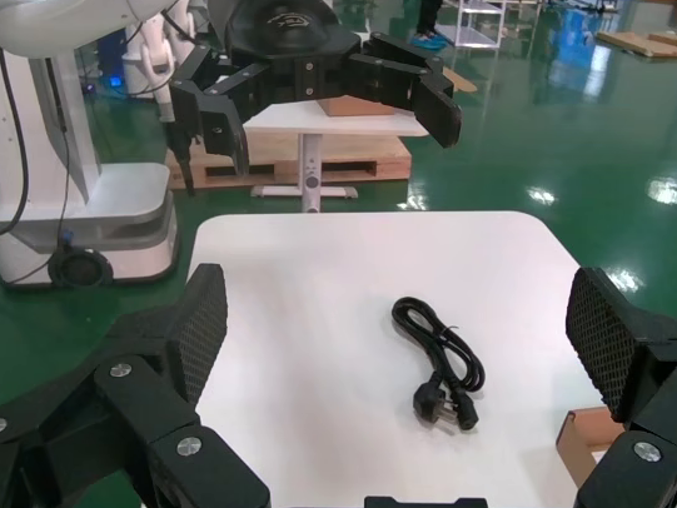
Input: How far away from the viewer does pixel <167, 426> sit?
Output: 8.7 centimeters
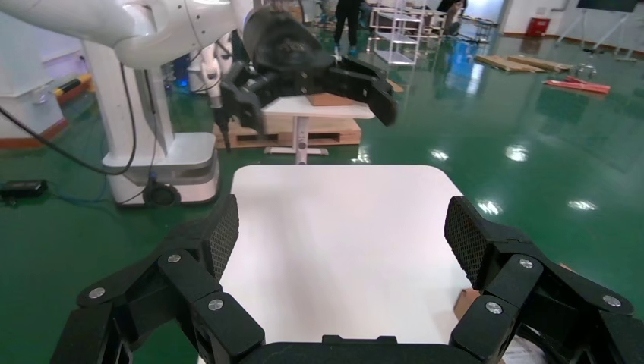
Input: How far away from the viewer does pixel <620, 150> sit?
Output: 227.4 centimeters
